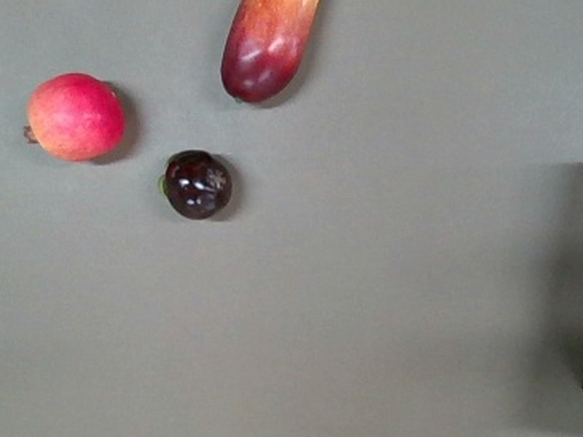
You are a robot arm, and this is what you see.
If y grows downward from the top of the photo, does the dark plum have a smaller y than the red-and-yellow mango-like fruit near [268, 35]?
=> no
Which side, right or left, should the arm veer to avoid clipping the dark plum?
=> right
Would you need to subtract from the dark plum's x-coordinate to reach the centre's x?
=> no
